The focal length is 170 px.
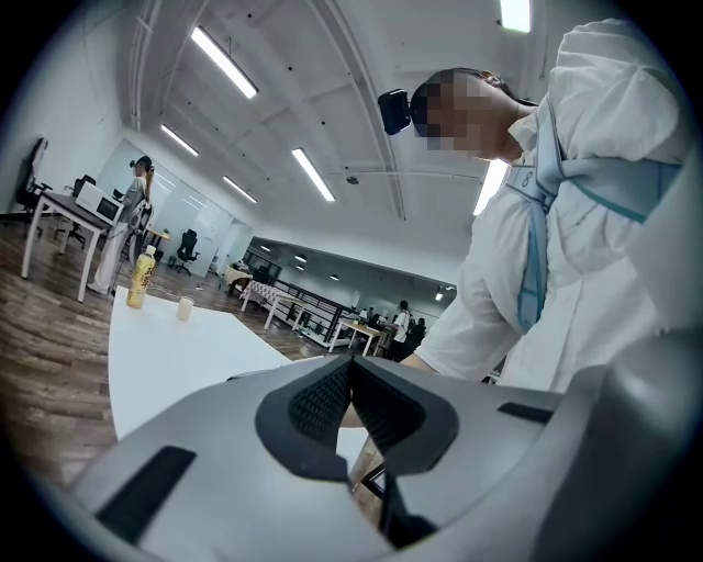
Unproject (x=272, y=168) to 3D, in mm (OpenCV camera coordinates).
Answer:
(-2031, -2848, 3614)

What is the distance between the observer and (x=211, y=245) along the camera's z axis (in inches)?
167.86

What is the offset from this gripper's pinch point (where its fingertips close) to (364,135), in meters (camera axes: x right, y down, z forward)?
(0.189, -2.299, 2.025)

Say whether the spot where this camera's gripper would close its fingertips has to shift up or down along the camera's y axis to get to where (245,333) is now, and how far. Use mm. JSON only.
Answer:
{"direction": "down", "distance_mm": 197}

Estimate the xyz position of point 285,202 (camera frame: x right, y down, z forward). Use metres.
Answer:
(-2.200, -2.515, 5.020)

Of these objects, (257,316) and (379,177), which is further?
(257,316)

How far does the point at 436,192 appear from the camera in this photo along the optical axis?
2.54 metres

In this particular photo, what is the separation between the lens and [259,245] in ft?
18.80

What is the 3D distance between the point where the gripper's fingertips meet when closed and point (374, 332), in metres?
3.37

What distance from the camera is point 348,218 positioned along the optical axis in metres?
4.12

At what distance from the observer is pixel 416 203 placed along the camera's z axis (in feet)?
9.82

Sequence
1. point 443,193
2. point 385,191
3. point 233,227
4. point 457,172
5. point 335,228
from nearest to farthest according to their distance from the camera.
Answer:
1. point 457,172
2. point 443,193
3. point 385,191
4. point 335,228
5. point 233,227

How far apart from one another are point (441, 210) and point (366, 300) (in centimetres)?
333.0

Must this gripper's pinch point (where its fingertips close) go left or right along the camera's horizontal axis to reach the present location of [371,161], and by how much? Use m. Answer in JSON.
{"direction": "right", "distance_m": 0.350}

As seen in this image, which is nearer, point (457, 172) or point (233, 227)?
point (457, 172)

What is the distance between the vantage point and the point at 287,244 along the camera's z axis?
186.31 inches

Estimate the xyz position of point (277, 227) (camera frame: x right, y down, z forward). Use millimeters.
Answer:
(-2421, -1654, 5050)

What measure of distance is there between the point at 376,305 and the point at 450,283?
257.7 centimetres

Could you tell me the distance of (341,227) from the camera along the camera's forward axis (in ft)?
13.60

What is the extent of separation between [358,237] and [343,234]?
1.432 ft

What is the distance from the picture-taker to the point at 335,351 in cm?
341.8

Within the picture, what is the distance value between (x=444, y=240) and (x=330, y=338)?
10.637 feet

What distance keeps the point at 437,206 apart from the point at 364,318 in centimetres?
289.2

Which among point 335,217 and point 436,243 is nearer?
point 436,243

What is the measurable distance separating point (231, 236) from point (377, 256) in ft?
17.51

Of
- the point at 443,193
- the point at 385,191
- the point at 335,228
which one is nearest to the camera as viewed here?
the point at 443,193

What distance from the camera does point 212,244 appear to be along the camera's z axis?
4.29m
